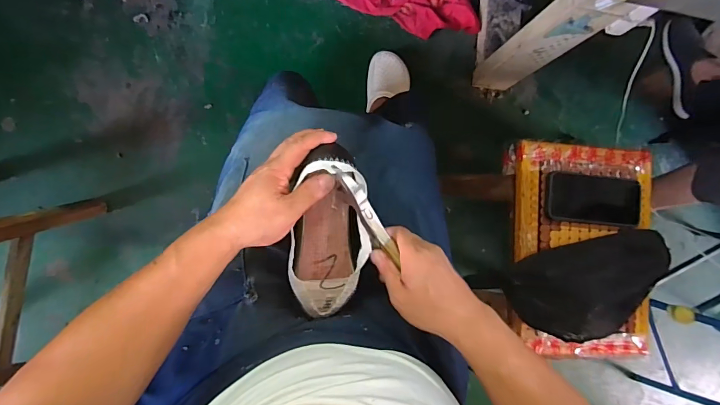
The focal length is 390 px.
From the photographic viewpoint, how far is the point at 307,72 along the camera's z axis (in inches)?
41.60

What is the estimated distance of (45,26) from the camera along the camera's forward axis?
38.02 inches

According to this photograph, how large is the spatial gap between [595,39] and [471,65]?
0.432 metres

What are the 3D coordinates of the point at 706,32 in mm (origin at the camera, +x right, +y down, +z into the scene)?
(1027, -505, 1154)

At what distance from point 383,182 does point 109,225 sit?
30.82 inches

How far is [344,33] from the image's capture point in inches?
41.82

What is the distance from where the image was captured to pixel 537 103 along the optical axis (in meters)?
1.190

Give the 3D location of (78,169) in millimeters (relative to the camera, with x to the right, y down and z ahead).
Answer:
(-679, -79, 939)

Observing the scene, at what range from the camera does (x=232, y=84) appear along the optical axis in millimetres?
1023

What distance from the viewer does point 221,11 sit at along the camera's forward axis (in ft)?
3.371

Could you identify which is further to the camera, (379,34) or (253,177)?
(379,34)

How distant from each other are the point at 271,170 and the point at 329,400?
0.214m

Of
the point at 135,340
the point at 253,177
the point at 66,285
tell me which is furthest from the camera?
the point at 66,285

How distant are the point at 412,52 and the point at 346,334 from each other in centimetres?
87.0

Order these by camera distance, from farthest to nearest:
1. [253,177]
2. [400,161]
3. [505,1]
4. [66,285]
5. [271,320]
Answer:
[505,1] > [66,285] > [400,161] > [271,320] > [253,177]

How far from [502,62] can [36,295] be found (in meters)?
1.236

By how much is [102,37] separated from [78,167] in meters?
0.335

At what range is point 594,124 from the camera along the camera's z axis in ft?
3.882

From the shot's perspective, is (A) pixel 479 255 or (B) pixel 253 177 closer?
(B) pixel 253 177

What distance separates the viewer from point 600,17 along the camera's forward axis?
70.0 centimetres

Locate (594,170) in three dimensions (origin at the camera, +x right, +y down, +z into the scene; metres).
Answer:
(0.395, -0.054, 0.656)

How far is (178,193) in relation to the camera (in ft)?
3.299
